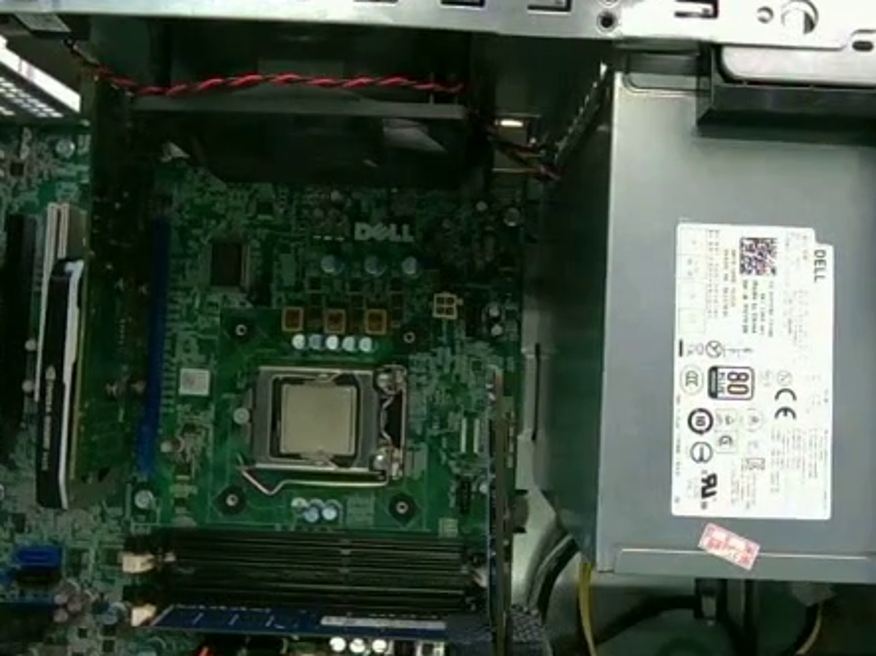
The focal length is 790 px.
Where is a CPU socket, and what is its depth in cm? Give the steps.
Location: (322, 419)
Edge pixels: (255, 414), (404, 422)
Size in the image = sqrt((404 - 255)^2 + (422 - 414)^2) = 149 px
Physical size: about 6.5 cm
Depth = focal length * physical size / size in the image = 790 * 6.5 / 149 = 34.5 cm
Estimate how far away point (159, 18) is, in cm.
19.9
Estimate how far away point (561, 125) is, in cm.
29.3
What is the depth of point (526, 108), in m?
0.289
